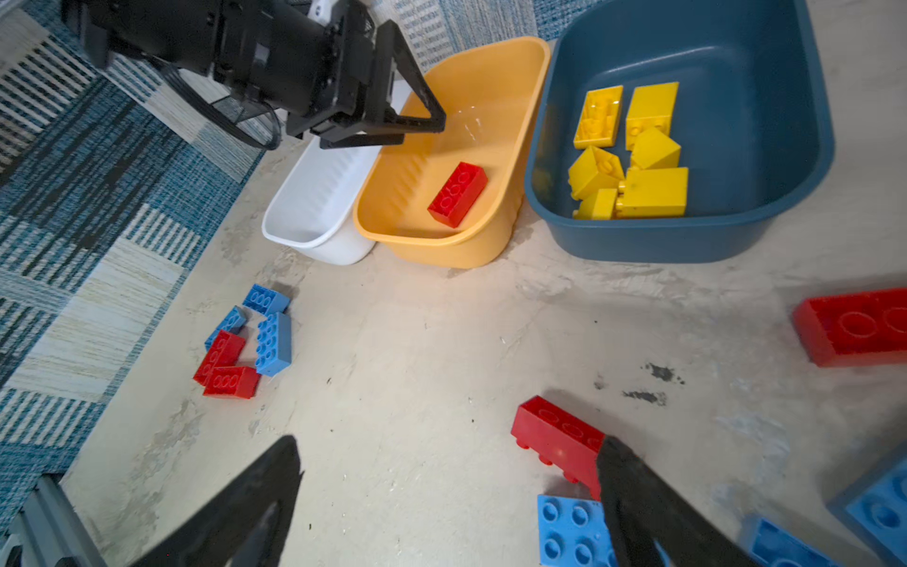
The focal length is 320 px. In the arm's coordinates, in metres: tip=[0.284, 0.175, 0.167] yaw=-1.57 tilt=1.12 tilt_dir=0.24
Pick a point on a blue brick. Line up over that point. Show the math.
Blue brick: at (275, 357)
Where the gripper would land: (547, 487)
Gap right in the image ≈ -0.274 m
Gap up in the image ≈ 0.122 m
Image right, in the arm's axes = (cos(yaw), sin(yaw)) = (cos(-1.57), sin(-1.57)) = (0.001, -1.000)
Image up, in the arm's axes = (-sin(yaw), cos(yaw)) = (1.000, 0.001)
Move = gap right * image right + gap up * image up = -0.274 * (0.001, -1.000) + 0.122 * (1.000, 0.001) = (0.122, 0.274) m
Goal = tip + move = (0.284, 0.175) + (0.122, 0.274) = (0.406, 0.449) m
Distance to move = sqrt(0.122^2 + 0.274^2) = 0.300 m
Already lined up (within 0.02 m)? 0.300 >= 0.02, so no
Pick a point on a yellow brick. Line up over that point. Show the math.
Yellow brick: at (650, 113)
Where the gripper would land: (547, 487)
Gap right in the image ≈ 0.134 m
Gap up in the image ≈ 0.237 m
Image right, in the arm's axes = (cos(yaw), sin(yaw)) = (cos(-1.57), sin(-1.57)) = (0.001, -1.000)
Image up, in the arm's axes = (-sin(yaw), cos(yaw)) = (1.000, 0.001)
Move = gap right * image right + gap up * image up = 0.134 * (0.001, -1.000) + 0.237 * (1.000, 0.001) = (0.237, -0.134) m
Goal = tip + move = (0.284, 0.175) + (0.237, -0.134) = (0.521, 0.041) m
Distance to move = sqrt(0.237^2 + (-0.134)^2) = 0.272 m
Already lined up (within 0.02 m)? 0.272 >= 0.02, so no
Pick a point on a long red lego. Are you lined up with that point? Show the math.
Long red lego: at (565, 442)
Where the gripper would land: (547, 487)
Gap right in the image ≈ 0.020 m
Gap up in the image ≈ 0.020 m
Image right, in the arm's axes = (cos(yaw), sin(yaw)) = (cos(-1.57), sin(-1.57)) = (0.001, -1.000)
Image up, in the arm's axes = (-sin(yaw), cos(yaw)) = (1.000, 0.001)
Move = gap right * image right + gap up * image up = 0.020 * (0.001, -1.000) + 0.020 * (1.000, 0.001) = (0.020, -0.020) m
Goal = tip + move = (0.284, 0.175) + (0.020, -0.020) = (0.304, 0.155) m
Distance to move = sqrt(0.020^2 + (-0.020)^2) = 0.028 m
Lined up (within 0.02 m)? 0.028 >= 0.02, so no
